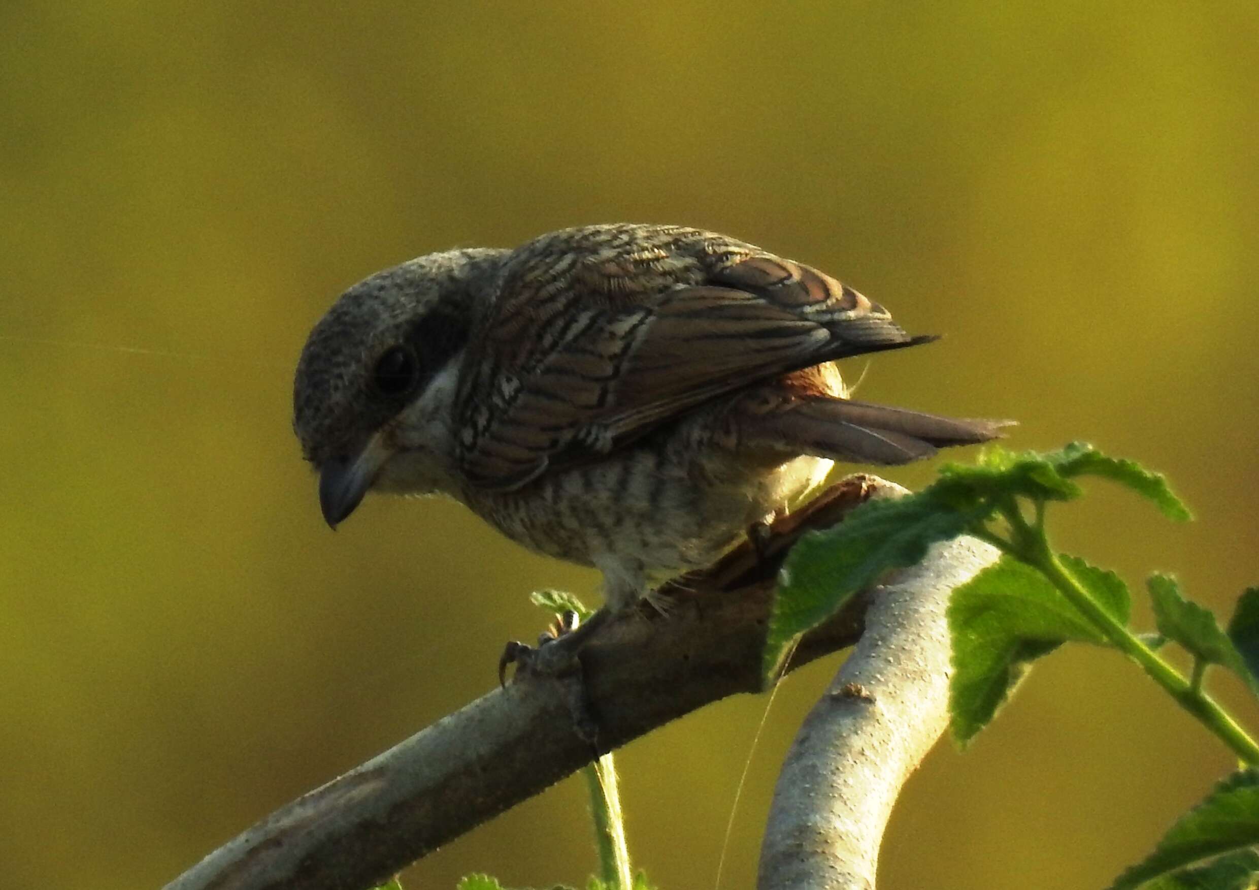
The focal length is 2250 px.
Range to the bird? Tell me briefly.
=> Its depth is about 17.2 inches.
